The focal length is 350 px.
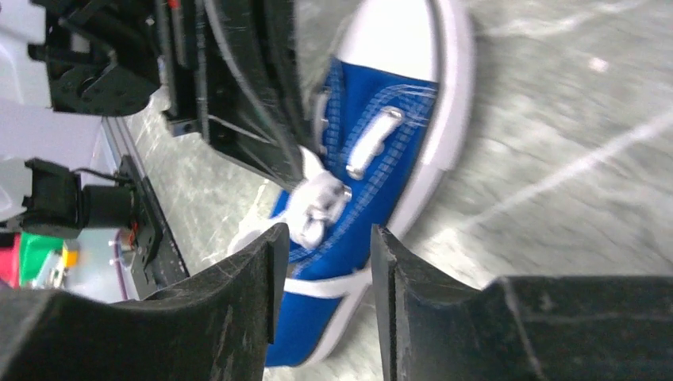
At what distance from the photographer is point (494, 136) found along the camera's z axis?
0.174 meters

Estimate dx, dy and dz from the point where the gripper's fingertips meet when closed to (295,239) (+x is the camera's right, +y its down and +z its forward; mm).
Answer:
(-20, 9, 39)

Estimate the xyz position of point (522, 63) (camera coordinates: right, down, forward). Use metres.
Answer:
(0.088, -0.061, 0.167)

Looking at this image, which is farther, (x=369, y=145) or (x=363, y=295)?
(x=363, y=295)

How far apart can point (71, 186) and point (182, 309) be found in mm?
505

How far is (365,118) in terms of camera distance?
0.573 feet

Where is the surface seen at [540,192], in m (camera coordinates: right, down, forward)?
(0.092, 0.002, 0.159)

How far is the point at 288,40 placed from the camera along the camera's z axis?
189mm

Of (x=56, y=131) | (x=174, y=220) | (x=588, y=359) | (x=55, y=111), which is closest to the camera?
(x=588, y=359)

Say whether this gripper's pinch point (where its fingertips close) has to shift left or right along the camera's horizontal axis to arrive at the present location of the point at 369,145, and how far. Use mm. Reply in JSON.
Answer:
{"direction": "right", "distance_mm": 19}

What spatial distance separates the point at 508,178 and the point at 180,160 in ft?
1.257

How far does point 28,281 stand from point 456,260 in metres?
1.068

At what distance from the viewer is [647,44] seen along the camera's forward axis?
136 mm

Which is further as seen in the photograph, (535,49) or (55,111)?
(55,111)

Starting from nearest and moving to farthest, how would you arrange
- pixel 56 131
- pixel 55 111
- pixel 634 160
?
1. pixel 634 160
2. pixel 55 111
3. pixel 56 131

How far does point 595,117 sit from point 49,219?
1.737 feet

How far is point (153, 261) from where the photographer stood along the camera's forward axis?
0.461 m

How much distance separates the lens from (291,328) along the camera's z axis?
200mm

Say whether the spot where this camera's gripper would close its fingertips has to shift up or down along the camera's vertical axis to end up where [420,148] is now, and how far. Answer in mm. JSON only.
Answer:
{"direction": "up", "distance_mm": 39}

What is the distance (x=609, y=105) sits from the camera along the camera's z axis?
143 millimetres

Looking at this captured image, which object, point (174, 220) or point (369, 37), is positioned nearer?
point (369, 37)

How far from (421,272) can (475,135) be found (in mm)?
115

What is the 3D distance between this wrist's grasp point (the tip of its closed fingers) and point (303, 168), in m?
0.051

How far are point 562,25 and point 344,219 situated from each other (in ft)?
0.451

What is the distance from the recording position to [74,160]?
2.279 feet

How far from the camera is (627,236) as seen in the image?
0.449ft

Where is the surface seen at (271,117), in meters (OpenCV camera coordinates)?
(-0.038, -0.038, 0.182)
